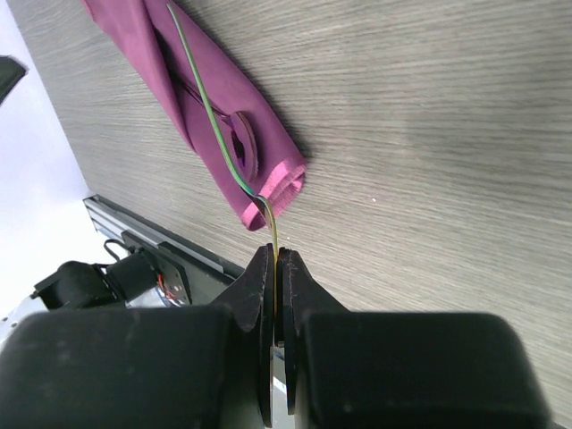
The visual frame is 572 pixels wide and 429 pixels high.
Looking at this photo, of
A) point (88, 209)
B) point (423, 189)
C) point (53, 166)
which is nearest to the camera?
point (423, 189)

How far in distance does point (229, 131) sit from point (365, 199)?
0.106 m

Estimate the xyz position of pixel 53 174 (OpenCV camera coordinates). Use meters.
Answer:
(-0.461, -0.078, 0.683)

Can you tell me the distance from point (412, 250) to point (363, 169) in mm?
54

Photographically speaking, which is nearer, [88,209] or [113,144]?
[113,144]

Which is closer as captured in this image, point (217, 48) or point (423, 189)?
point (423, 189)

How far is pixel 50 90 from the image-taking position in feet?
1.874

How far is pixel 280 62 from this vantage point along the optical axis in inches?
8.11

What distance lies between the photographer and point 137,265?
20.19 inches

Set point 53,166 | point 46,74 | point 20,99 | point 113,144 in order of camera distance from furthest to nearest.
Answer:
point 53,166, point 20,99, point 46,74, point 113,144

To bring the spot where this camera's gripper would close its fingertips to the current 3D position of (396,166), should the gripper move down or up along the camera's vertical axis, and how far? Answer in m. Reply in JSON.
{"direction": "up", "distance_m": 0.043}

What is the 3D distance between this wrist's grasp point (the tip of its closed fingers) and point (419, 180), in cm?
8.2

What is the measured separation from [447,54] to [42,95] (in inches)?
28.28

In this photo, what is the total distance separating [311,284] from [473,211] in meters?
0.104

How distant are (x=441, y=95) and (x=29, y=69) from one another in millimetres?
701

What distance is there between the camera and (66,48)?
440mm

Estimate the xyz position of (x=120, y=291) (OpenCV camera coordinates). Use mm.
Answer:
(-235, 109, 489)

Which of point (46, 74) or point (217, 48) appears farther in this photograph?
point (46, 74)

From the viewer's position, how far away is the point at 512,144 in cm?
14.0

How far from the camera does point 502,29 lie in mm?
126

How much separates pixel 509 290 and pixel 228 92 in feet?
0.648

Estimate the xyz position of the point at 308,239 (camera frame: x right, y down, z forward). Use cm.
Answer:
(1.6, 1.9, 25.9)

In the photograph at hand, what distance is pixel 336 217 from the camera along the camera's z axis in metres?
0.229

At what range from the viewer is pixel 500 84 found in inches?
5.28

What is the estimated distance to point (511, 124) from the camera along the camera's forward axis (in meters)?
0.137

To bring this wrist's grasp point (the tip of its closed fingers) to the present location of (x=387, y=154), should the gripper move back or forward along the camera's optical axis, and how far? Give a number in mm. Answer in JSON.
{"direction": "forward", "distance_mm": 33}

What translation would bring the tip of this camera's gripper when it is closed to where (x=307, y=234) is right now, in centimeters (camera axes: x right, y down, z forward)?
(1.8, -0.3, 10.8)
